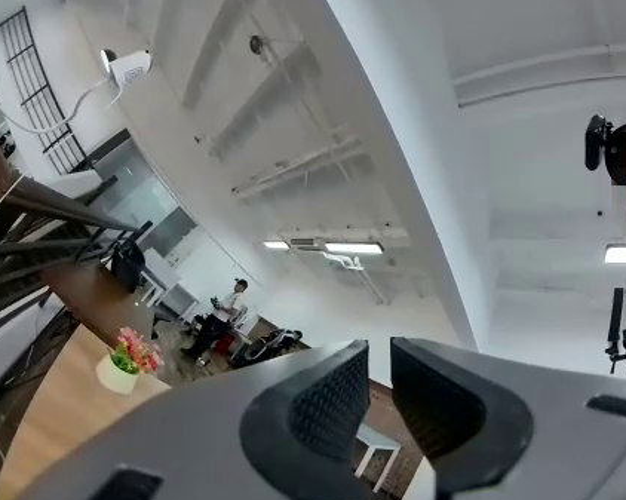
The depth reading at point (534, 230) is 1.68 m.
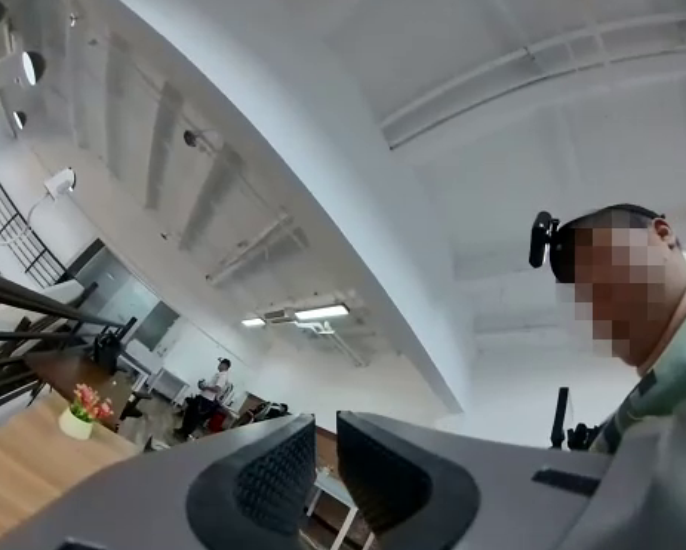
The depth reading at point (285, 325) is 5.47 m.
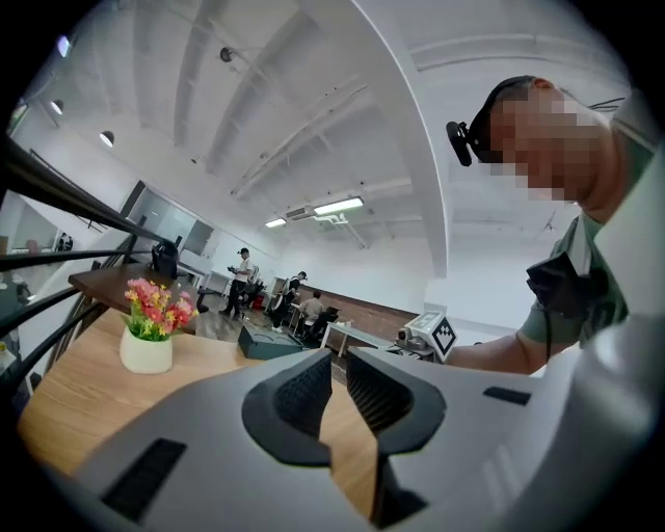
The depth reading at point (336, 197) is 3.39 m.
